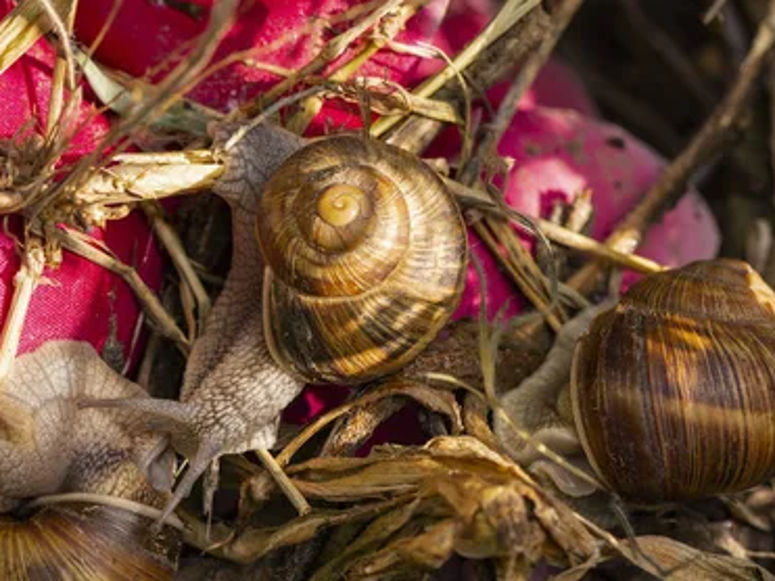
Prompt: Estimate depth: the garden snail at (306, 316).
[a] 29.2 centimetres
[b] 13.5 centimetres
Response: [a] 29.2 centimetres

Prompt: Estimate the real-world distance between the curled dry leaf at (456, 508) and the garden snail at (306, 316).
[a] 4.1 centimetres
[b] 7.9 centimetres
Response: [a] 4.1 centimetres

Prompt: From the camera, how far is the curled dry leaf at (456, 508)?
[a] 40.2 centimetres
[b] 27.6 centimetres
[c] 58.6 centimetres
Response: [b] 27.6 centimetres

